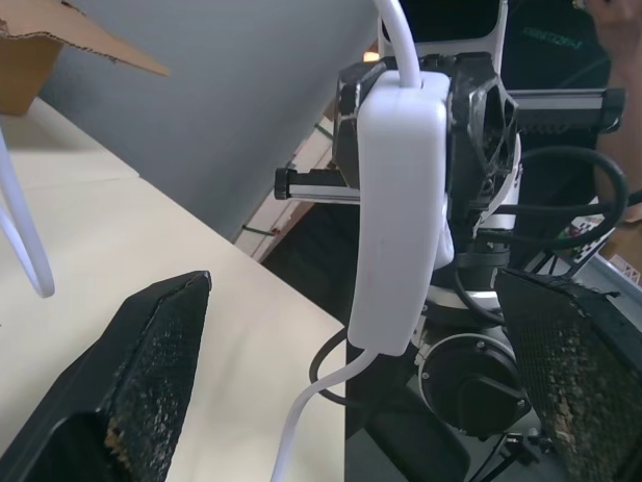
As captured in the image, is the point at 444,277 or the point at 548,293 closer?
the point at 548,293

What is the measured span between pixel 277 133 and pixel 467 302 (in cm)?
69.5

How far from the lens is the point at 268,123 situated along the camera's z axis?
32.93 inches

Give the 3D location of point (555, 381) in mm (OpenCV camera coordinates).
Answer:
(44, 26, 76)

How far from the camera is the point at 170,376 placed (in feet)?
0.24

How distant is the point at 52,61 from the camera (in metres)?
0.49

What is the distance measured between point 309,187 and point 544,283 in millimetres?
106

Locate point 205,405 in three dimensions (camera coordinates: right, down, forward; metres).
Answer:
(-0.086, 0.123, 0.303)

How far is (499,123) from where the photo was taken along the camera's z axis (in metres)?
0.10

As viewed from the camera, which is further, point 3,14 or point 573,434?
point 3,14

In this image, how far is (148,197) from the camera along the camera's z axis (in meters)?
0.55

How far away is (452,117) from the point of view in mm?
69

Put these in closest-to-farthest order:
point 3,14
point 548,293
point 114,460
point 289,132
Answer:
point 114,460, point 548,293, point 3,14, point 289,132

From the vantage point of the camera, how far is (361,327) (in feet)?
0.28

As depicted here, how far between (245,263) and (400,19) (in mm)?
518

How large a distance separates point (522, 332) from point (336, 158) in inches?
2.19

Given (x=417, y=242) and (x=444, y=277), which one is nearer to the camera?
(x=417, y=242)

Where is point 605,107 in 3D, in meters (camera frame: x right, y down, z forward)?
(0.092, -0.043, 0.132)

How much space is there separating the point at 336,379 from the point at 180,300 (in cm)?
7.6

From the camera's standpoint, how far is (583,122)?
0.446 feet

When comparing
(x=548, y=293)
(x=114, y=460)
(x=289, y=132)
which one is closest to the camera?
(x=114, y=460)

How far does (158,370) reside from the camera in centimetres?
6.9
